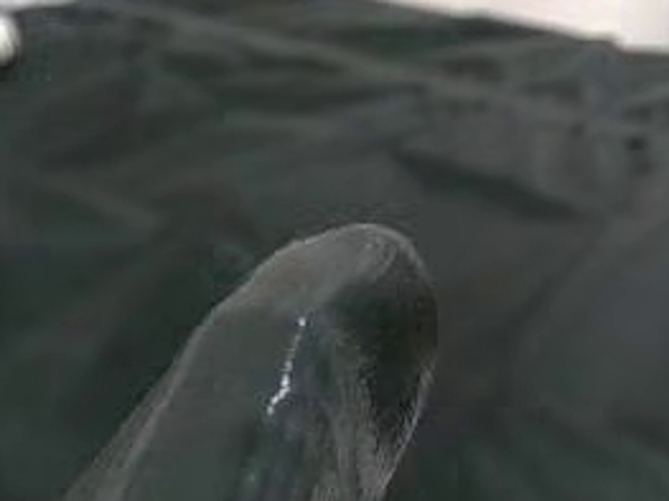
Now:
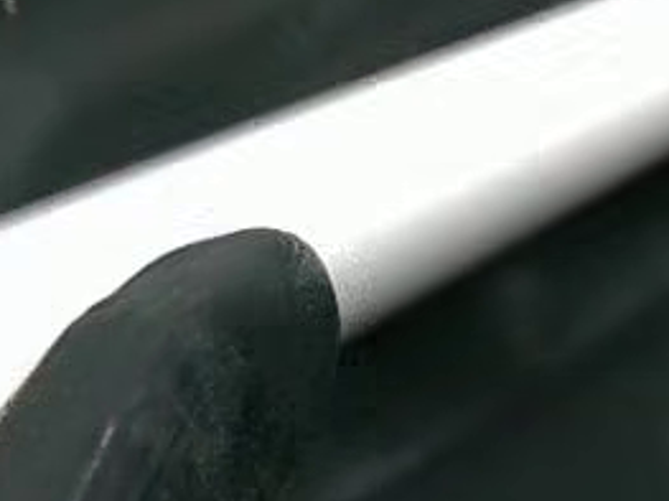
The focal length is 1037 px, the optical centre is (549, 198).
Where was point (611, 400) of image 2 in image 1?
out of view
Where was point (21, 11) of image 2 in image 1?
out of view
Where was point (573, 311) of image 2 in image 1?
out of view
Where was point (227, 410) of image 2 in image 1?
on the gripper
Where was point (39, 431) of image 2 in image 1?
on the gripper
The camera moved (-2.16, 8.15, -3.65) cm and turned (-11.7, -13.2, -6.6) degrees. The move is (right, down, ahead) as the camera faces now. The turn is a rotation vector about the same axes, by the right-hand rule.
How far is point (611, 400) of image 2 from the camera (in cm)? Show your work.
Match in image 1: out of view, so can't triangulate
Depth ≈ 14.9 cm
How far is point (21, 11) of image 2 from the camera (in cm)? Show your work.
Match in image 1: out of view, so can't triangulate
Depth ≈ 26.0 cm
